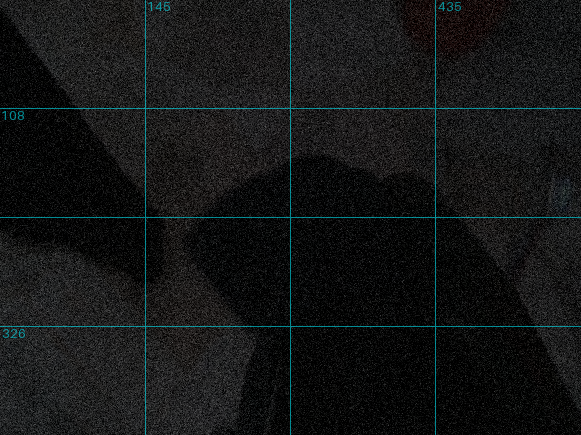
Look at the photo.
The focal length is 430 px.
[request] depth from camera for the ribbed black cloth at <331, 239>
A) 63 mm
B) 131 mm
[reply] A
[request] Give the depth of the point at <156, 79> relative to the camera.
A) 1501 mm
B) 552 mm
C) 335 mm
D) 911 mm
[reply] D
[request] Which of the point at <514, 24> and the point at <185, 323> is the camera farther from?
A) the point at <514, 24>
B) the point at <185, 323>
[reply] A
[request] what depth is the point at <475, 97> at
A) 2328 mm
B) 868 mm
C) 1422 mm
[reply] B
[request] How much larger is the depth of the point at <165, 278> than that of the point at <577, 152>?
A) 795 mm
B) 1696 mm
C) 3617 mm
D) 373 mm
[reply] D
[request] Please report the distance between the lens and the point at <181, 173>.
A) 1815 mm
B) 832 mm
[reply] B
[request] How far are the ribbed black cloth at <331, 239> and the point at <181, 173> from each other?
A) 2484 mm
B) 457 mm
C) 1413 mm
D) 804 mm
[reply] D
